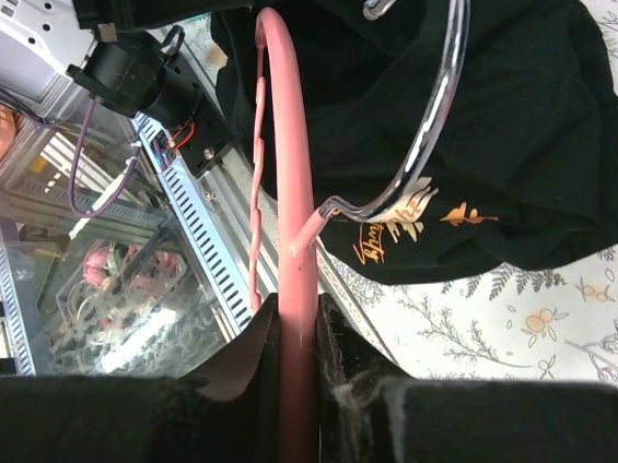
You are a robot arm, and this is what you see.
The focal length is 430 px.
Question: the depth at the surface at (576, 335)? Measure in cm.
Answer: Roughly 30.8 cm

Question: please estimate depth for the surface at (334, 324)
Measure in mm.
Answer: Roughly 109 mm

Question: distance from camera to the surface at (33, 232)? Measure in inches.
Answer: Roughly 28.2 in

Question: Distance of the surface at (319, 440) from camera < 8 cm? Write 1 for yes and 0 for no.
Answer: 0

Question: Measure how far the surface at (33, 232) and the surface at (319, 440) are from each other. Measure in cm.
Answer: Roughly 77.4 cm

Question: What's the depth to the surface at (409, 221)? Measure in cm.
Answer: Roughly 34.2 cm

